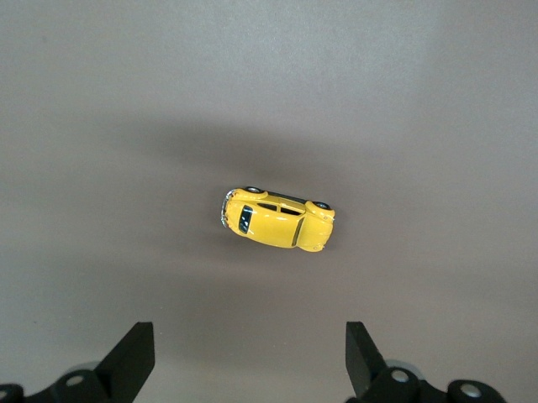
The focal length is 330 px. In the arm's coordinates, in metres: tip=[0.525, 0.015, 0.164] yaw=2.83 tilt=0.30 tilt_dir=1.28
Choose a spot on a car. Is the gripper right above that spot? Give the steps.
Car: at (276, 220)
Where the gripper would land: (258, 219)
Error right in the picture ≈ 0.016 m
Error up in the picture ≈ -0.001 m
Picture right, in the arm's axes = (cos(yaw), sin(yaw)) = (cos(2.83), sin(2.83)) = (-0.952, 0.307)
Picture up, in the arm's axes = (-sin(yaw), cos(yaw)) = (-0.307, -0.952)
Move = error right × picture right + error up × picture up = 0.016 × (-0.952, 0.307) + (-0.001) × (-0.307, -0.952) = (-0.015, 0.006) m
Target = tip + move = (0.525, 0.015) + (-0.015, 0.006) = (0.510, 0.021) m
Distance to move = √((-0.015)² + 0.006²) = 0.016 m
Lined up (within 0.02 m)? 0.016 < 0.02, so yes
